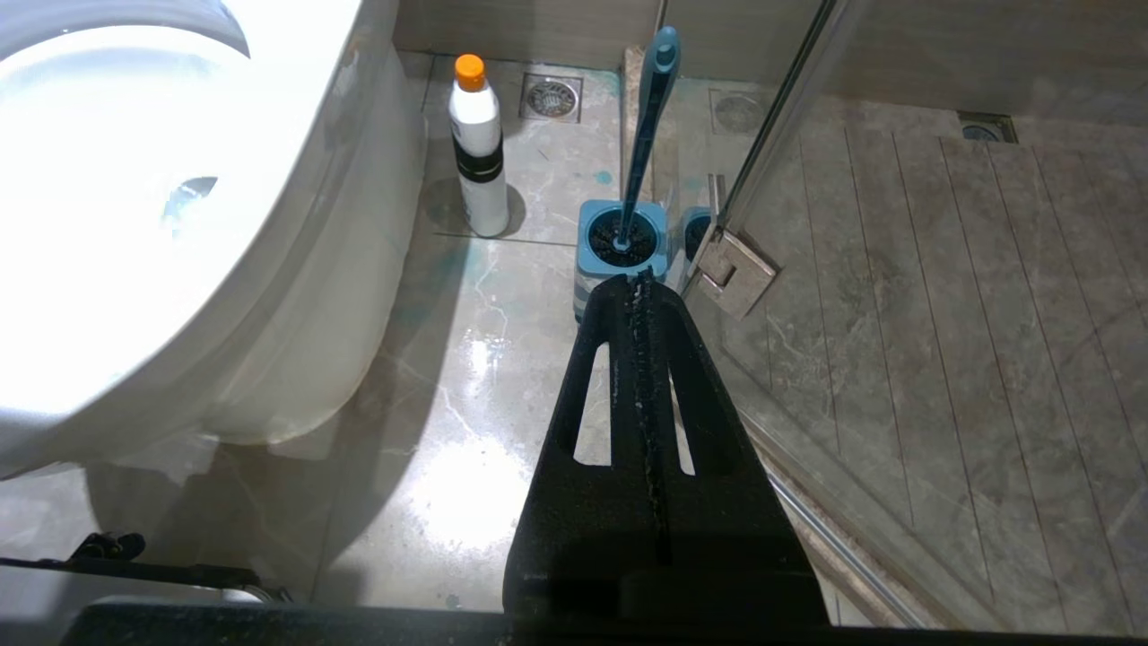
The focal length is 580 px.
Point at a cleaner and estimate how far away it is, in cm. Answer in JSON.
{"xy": [477, 143], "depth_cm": 67.3}
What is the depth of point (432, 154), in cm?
89.3
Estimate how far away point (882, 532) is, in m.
0.67
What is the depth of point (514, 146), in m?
0.92
